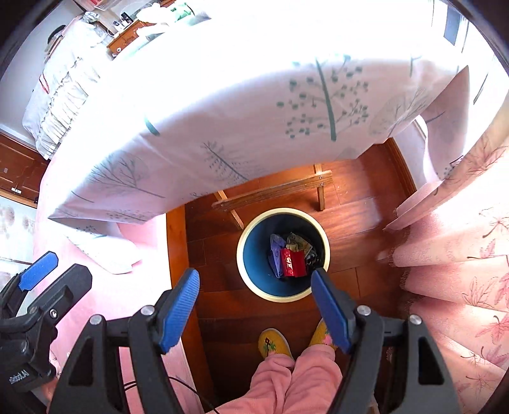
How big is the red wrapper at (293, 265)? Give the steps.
True size ≈ 8.5 cm
Endpoints: (291, 251), (295, 277)
Size in pixels = √((295 − 291)² + (277 − 251)²) = 26 px
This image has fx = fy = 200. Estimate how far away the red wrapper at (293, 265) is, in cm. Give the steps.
Distance from the camera = focal length × true size ÷ size in pixels = 200 × 8.5 ÷ 26 = 65.4 cm
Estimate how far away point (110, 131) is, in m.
0.143
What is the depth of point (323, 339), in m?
0.543
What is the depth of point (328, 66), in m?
0.095
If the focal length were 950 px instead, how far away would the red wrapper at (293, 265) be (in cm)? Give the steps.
Distance from the camera = focal length × true size ÷ size in pixels = 950 × 8.5 ÷ 26 = 310.6 cm
